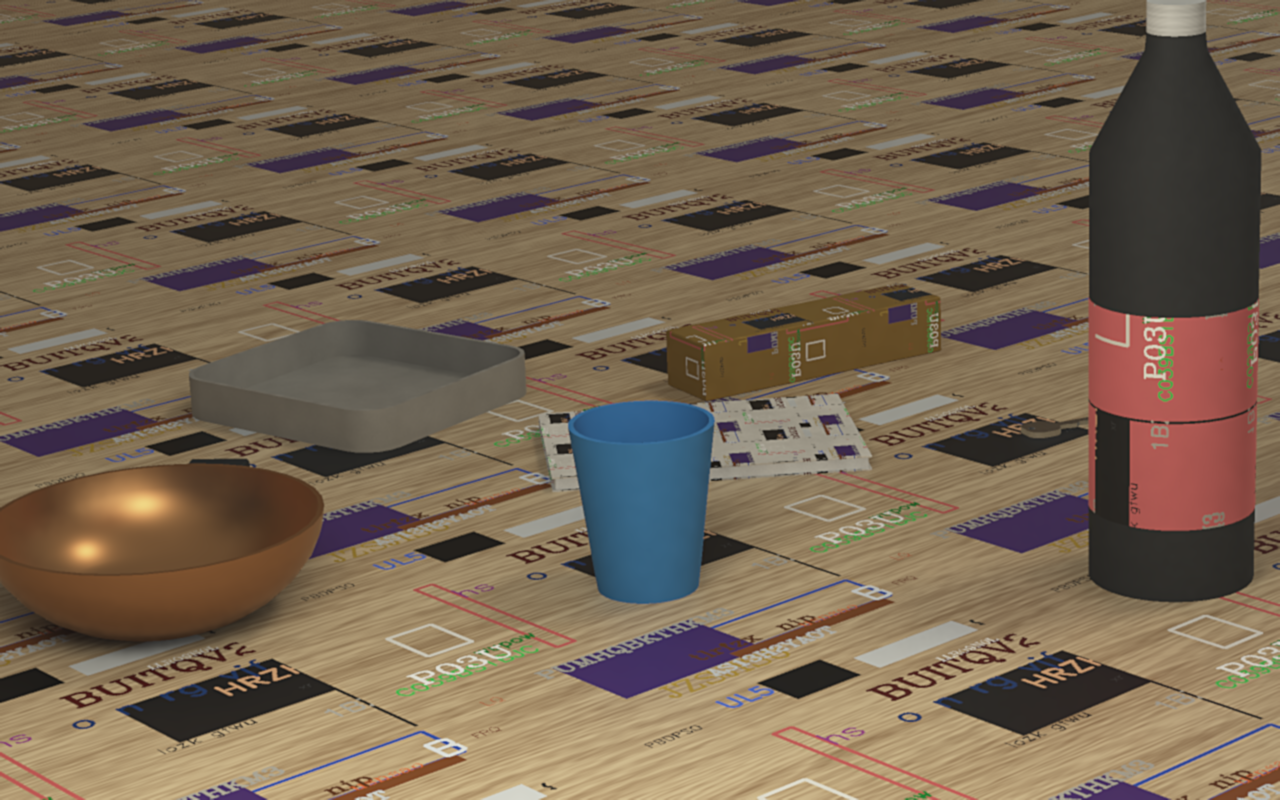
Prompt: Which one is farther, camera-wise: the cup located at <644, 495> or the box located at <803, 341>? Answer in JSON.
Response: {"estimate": "box"}

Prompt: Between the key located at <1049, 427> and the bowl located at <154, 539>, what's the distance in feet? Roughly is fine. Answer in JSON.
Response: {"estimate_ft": 2}

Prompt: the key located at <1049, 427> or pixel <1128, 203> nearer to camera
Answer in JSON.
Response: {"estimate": "pixel <1128, 203>"}

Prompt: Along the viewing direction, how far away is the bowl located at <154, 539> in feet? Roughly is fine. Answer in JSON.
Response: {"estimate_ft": 6}

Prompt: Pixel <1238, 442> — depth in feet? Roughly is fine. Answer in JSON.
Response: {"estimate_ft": 5}

